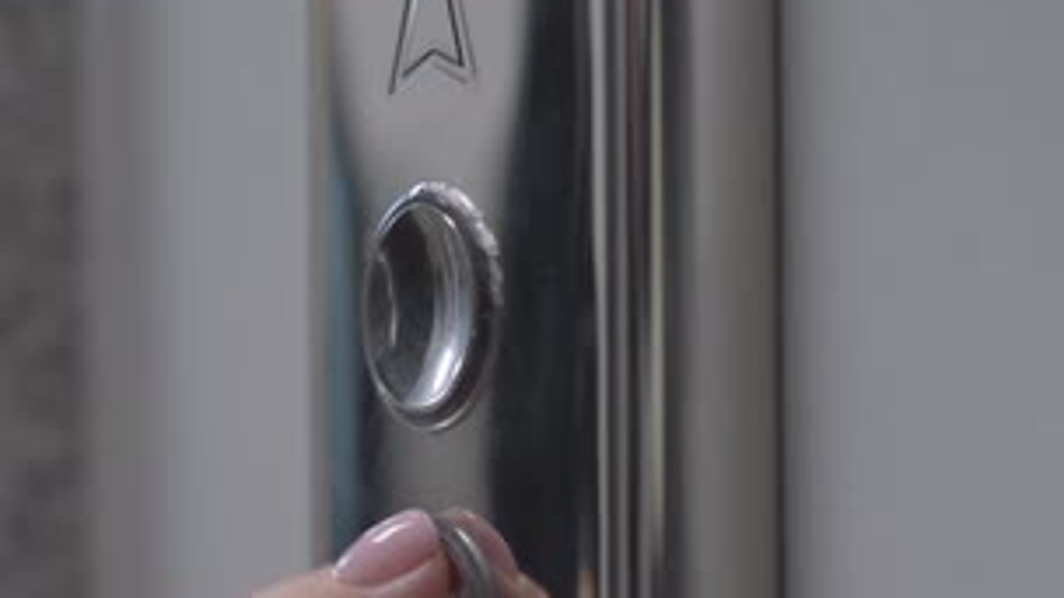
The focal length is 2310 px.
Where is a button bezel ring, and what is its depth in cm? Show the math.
Pixel: (432, 305)
Edge pixels: (425, 428), (435, 183)
Apparent size = √((435 − 425)² + (428 − 183)²) = 245 px
Physical size ≈ 3.2 cm
Depth = focal length × physical size / apparent size = 2310 × 3.2 / 245 = 30.2 cm
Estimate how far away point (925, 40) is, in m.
0.260
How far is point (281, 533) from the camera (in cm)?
35.9
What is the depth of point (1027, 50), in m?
0.250
